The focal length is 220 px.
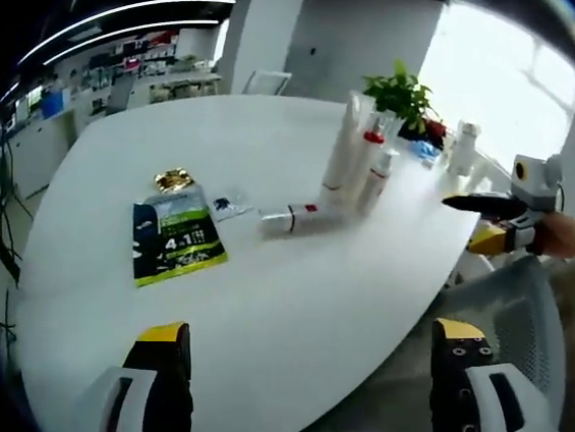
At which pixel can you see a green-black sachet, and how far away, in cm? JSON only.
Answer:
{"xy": [177, 246], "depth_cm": 23.7}

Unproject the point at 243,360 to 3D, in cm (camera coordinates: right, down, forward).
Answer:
(-4.2, 12.6, 15.7)

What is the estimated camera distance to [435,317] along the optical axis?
21.9 centimetres

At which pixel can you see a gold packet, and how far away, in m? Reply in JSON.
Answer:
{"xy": [170, 178], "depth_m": 0.333}

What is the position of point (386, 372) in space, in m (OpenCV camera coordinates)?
(0.098, 0.157, 0.158)

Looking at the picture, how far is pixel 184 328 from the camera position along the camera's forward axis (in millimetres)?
91

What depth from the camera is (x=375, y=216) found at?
0.360 meters

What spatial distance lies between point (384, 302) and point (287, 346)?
0.131 m

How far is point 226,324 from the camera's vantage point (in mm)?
181

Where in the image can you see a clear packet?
(229, 203)

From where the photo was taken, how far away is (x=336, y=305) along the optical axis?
21.7 centimetres

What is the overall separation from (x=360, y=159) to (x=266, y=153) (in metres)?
0.224

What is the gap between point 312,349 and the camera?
0.175 m

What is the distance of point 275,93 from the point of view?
4.513ft

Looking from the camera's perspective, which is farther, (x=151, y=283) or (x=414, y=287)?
(x=414, y=287)

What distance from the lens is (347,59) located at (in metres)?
2.212

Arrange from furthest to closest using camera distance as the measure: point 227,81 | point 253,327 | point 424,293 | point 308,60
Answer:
1. point 308,60
2. point 227,81
3. point 424,293
4. point 253,327

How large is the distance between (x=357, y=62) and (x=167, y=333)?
3024 mm

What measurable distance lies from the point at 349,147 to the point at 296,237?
0.149m

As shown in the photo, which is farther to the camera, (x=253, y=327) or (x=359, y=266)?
(x=359, y=266)

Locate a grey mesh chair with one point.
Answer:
[511, 309]
